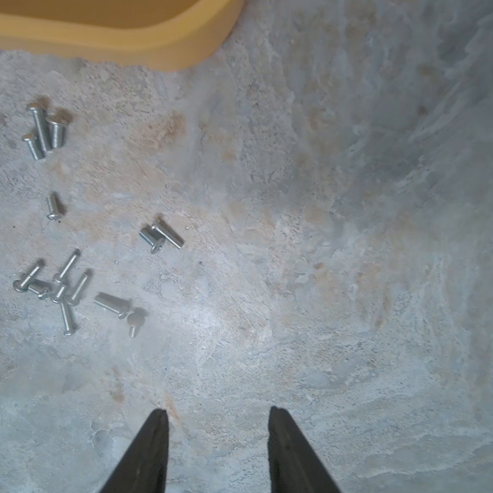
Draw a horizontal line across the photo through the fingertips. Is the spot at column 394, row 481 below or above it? Below.
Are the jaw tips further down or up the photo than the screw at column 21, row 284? Down.
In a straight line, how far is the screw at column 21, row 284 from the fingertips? 17.0 centimetres.
